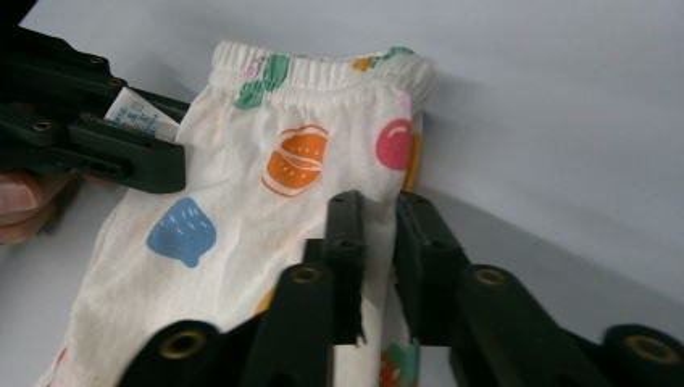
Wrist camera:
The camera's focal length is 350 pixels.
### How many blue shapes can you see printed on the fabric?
One

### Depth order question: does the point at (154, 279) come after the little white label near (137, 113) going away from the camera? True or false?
False.

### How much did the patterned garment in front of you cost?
Can't tell from the photo

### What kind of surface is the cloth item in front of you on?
It is on a plain, pale grey or white surface.

